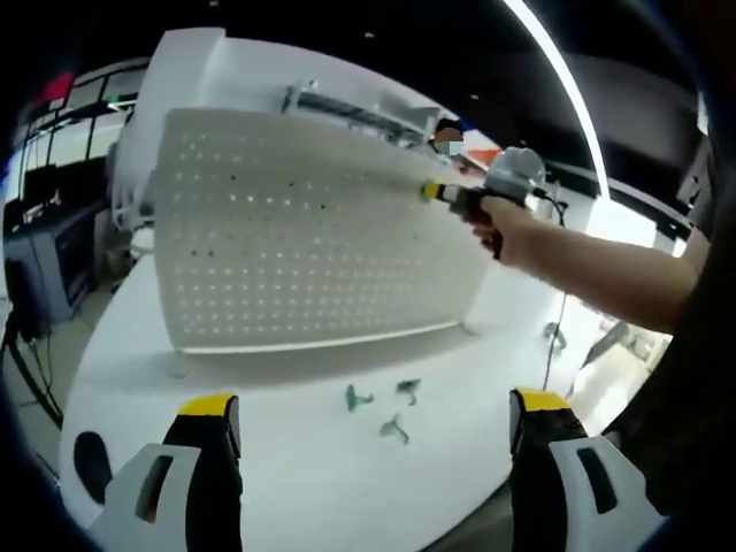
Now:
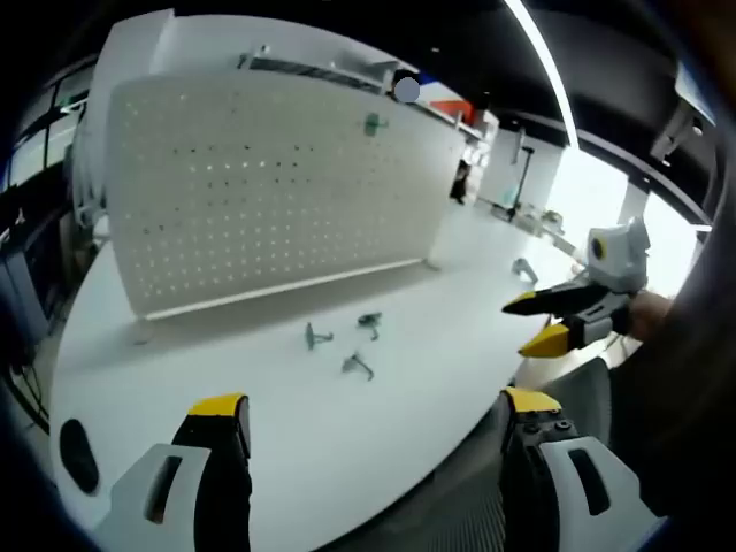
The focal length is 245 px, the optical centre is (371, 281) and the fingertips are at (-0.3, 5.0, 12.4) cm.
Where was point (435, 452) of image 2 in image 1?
[461, 509]
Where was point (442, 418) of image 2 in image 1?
[470, 480]
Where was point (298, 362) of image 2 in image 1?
[337, 422]
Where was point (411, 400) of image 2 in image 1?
[442, 466]
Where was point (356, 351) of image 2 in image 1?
[395, 417]
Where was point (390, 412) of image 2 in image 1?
[422, 476]
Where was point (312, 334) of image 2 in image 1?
[353, 395]
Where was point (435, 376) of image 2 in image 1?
[466, 443]
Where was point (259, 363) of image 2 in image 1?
[298, 418]
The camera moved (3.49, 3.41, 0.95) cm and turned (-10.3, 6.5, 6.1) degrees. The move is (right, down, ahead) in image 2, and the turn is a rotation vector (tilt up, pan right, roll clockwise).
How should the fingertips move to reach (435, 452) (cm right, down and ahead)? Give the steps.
Match in image 1: (461, 509)
Lens distortion: too large to triangulate
Depth by eye ≈ 22.9 cm
Right of the camera ≈ 7.5 cm
Down from the camera ≈ 20.1 cm
From the fingertips = (right, down, depth) - fingertips = (7.5, 20.1, 22.9) - (-0.3, 5.0, 12.4) = (7.8, 15.1, 10.5) cm
If I closed now, would that point be between the fingertips? no
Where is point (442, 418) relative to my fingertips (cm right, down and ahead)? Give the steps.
Match in image 1: (470, 480)
Lens distortion: too large to triangulate
Depth by eye ≈ 27.4 cm
Right of the camera ≈ 9.2 cm
Down from the camera ≈ 17.8 cm
From the fingertips = (right, down, depth) - fingertips = (9.2, 17.8, 27.4) - (-0.3, 5.0, 12.4) = (9.5, 12.8, 15.0) cm
If I closed now, would that point be between the fingertips? no
